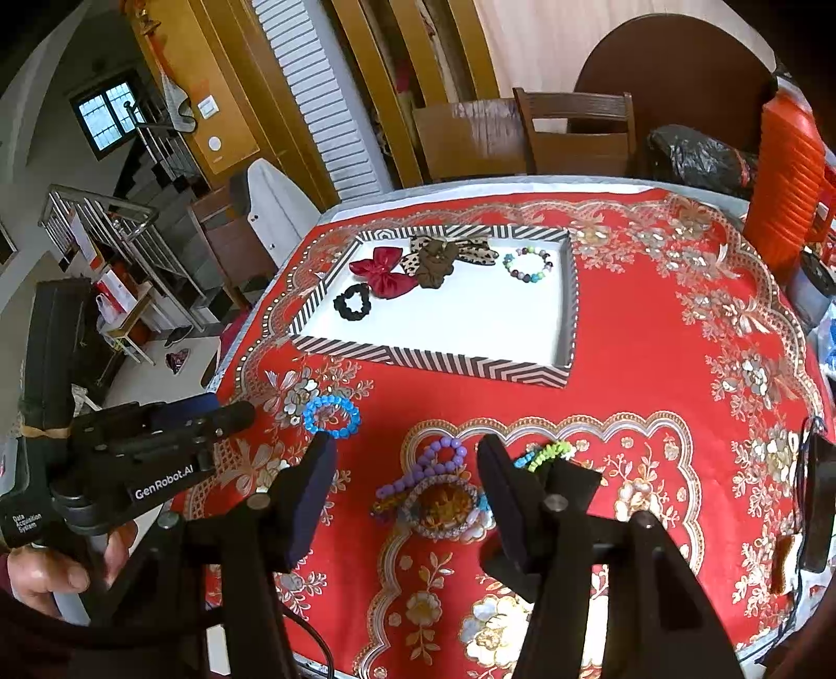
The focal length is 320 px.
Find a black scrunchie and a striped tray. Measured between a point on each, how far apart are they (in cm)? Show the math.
Black scrunchie: pixel (361, 288), depth ~ 42.3 cm
Striped tray: pixel (413, 356), depth ~ 31.8 cm
Difference across the image ~ 11.4 cm
Depth difference = 42.3 - 31.8 = 10.5 cm
Distance = sqrt(difference across the image**2 + depth difference**2) = sqrt(11.4**2 + 10.5**2) = 15.5 cm
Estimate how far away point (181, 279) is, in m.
1.935
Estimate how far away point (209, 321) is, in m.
2.098
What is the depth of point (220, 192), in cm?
88.3
